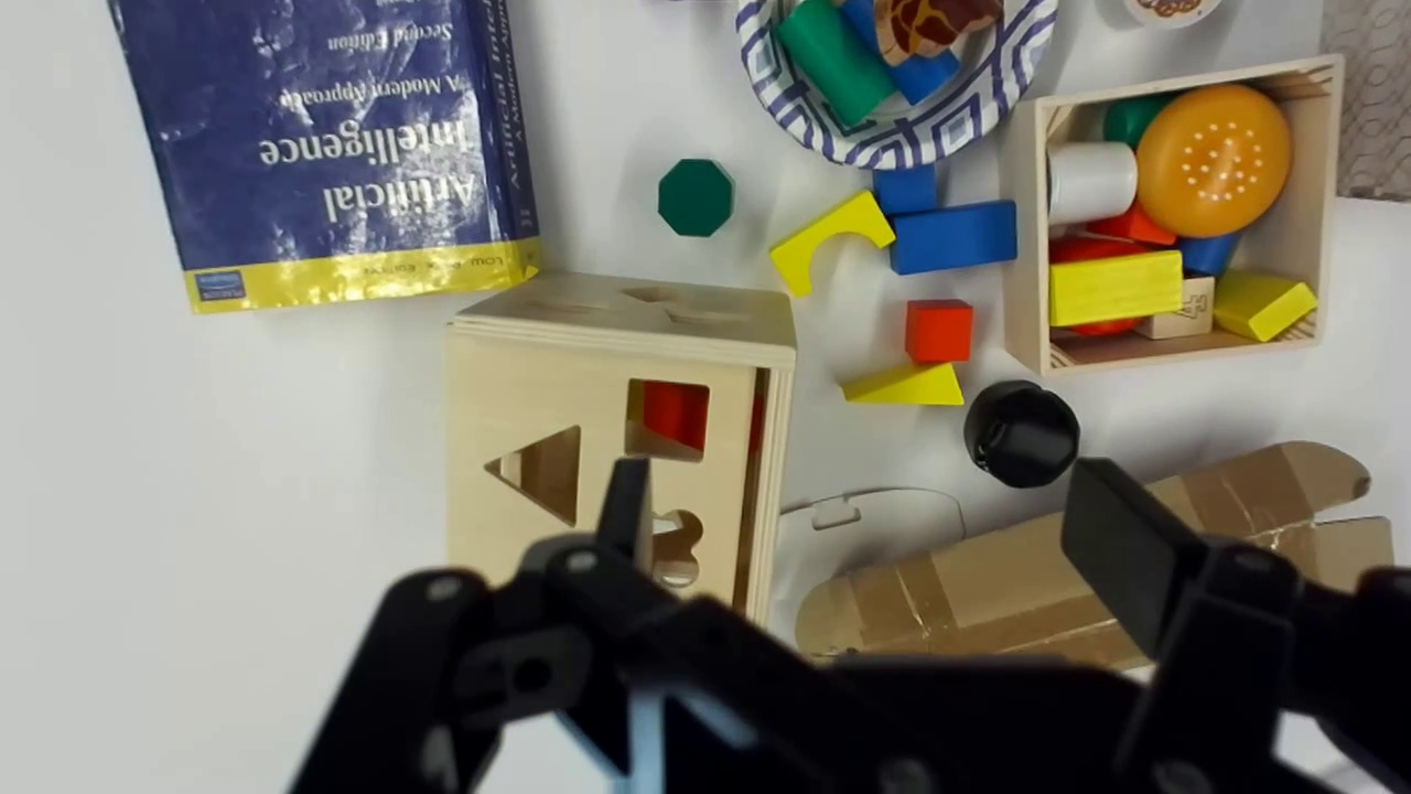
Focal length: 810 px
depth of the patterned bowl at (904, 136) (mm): 405
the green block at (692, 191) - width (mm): 38
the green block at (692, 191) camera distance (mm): 407
